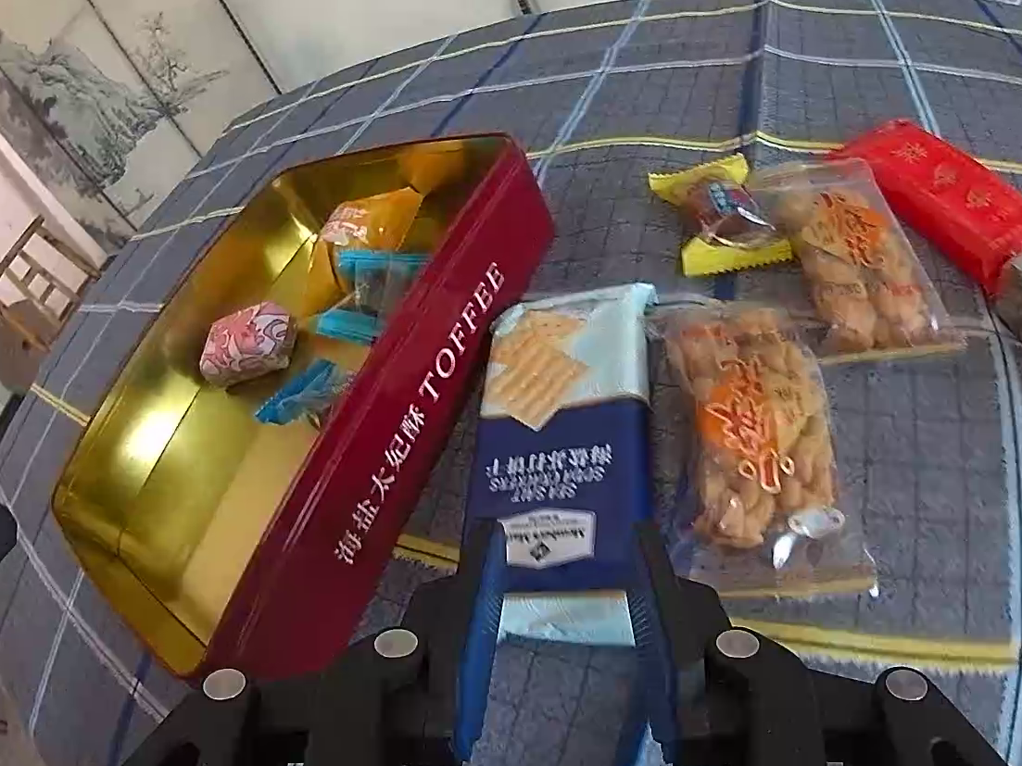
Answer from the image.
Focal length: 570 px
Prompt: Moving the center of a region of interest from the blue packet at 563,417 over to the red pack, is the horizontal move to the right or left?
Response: right

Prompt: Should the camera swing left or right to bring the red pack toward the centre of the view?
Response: right

